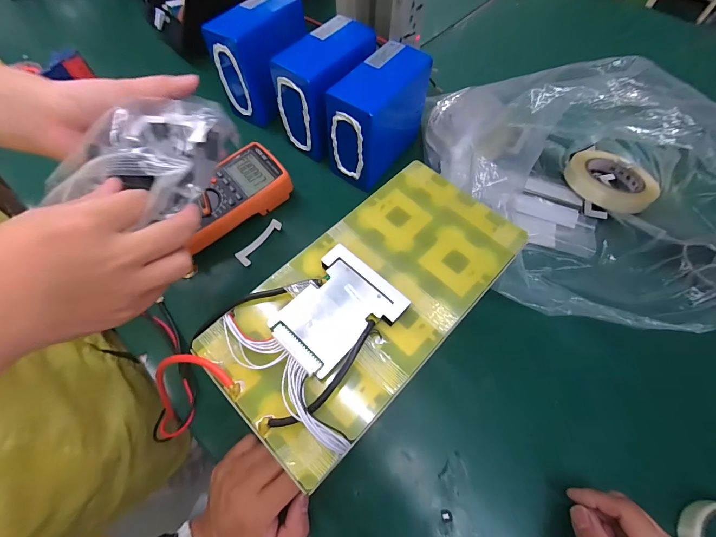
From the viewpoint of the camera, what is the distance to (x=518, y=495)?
338mm

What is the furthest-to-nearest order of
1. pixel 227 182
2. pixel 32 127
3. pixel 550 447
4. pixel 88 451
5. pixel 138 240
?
pixel 227 182
pixel 550 447
pixel 88 451
pixel 32 127
pixel 138 240

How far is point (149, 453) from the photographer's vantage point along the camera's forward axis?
440 mm

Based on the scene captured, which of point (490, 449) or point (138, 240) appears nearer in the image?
point (138, 240)

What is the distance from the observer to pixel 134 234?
20.9cm

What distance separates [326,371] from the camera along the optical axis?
0.785ft

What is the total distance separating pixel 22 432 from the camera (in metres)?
0.273

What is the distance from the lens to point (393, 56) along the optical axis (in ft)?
1.404

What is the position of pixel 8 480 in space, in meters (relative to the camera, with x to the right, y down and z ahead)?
(-0.281, 0.171, 0.264)

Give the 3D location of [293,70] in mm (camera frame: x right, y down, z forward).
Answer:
(-83, -255, 421)

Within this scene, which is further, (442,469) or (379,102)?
(379,102)

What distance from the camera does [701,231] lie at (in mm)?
345

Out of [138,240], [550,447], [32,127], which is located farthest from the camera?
[550,447]

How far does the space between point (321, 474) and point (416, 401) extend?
0.170 metres

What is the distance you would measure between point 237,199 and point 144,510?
21.92 inches

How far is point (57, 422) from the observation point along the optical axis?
0.303 meters

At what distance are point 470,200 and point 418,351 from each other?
163 mm

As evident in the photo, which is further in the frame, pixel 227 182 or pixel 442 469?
pixel 227 182

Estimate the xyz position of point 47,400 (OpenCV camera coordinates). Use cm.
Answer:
(-28.1, 12.0, 29.7)

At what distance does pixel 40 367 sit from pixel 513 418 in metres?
0.481

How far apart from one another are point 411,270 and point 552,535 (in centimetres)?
30.2

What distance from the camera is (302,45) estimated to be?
0.438 m

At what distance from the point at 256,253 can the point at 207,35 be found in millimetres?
320
